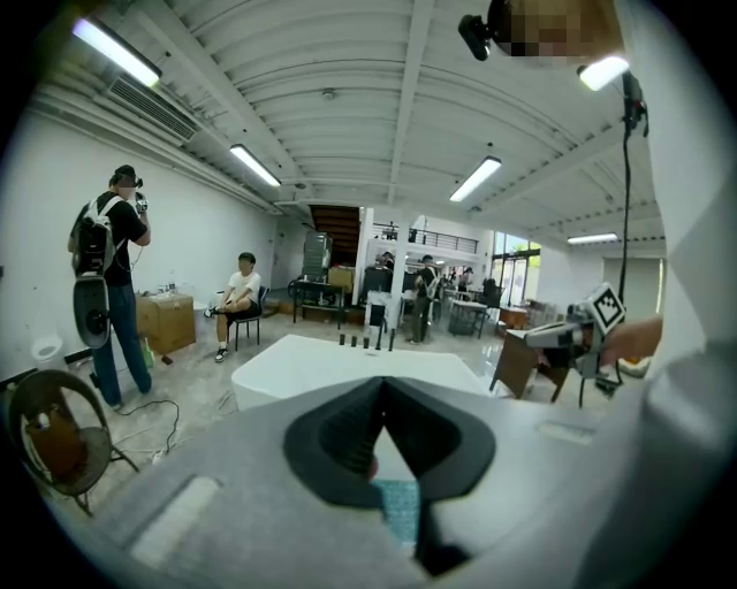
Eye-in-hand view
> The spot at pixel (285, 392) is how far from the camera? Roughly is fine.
0.7 m.
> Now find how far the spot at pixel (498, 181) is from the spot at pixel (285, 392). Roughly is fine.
3.6 m.
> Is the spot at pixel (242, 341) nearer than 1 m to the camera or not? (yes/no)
No.
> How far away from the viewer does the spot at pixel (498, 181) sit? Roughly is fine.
2.1 m.
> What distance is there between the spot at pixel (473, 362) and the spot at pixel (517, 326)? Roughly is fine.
2.2 m.
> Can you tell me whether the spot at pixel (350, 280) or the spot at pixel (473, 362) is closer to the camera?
The spot at pixel (473, 362).
